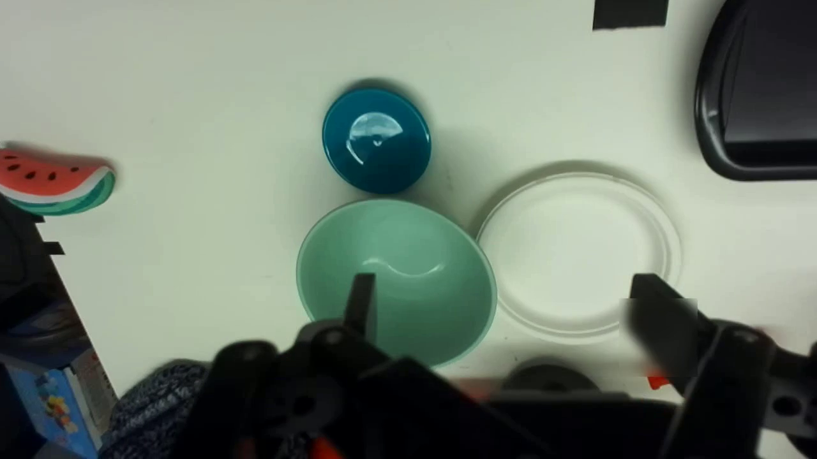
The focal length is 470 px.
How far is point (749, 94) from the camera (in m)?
0.340
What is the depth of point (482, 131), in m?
0.399
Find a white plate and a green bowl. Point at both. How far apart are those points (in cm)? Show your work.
White plate: pixel (579, 231), depth: about 41.6 cm
Green bowl: pixel (381, 236), depth: about 44.3 cm
Gap in the image plane: about 17.8 cm
Depth gap = 44.3 - 41.6 = 2.7 cm
Distance = sqrt(gap in the image plane^2 + depth gap^2) = sqrt(17.8^2 + 2.7^2) = 18.0 cm
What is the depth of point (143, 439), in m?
0.597
